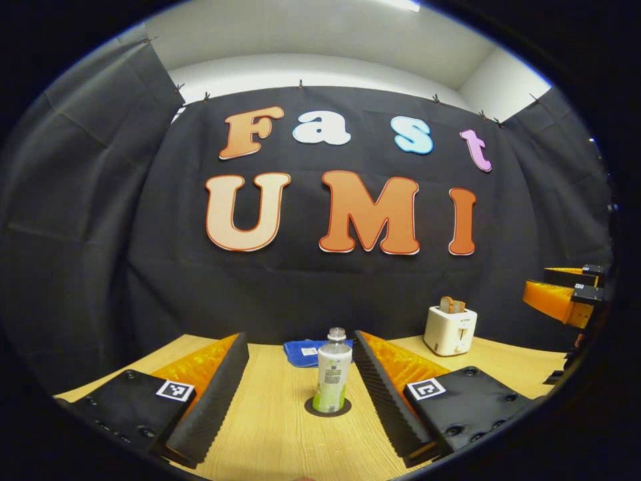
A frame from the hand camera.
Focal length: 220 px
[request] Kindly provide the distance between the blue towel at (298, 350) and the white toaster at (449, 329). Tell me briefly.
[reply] Roughly 19.1in in a straight line.
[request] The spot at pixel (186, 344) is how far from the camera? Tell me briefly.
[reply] It's about 20.7in away.
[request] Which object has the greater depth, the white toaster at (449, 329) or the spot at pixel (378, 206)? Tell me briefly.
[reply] I'd go with the spot at pixel (378, 206).
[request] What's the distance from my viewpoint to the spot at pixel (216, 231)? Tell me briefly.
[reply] 25.9in.
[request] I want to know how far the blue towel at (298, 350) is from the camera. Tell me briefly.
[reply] 23.3in.
